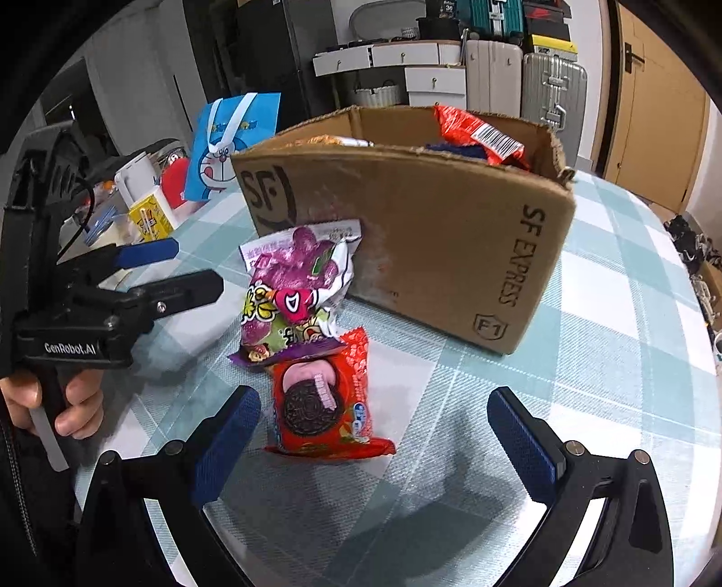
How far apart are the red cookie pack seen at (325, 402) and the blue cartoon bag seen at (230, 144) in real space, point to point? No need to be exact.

approximately 64 cm

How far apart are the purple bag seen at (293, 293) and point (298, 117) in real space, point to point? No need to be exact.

approximately 268 cm

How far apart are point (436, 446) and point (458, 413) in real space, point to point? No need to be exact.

approximately 2 cm

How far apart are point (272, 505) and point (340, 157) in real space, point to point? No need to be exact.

approximately 19 cm

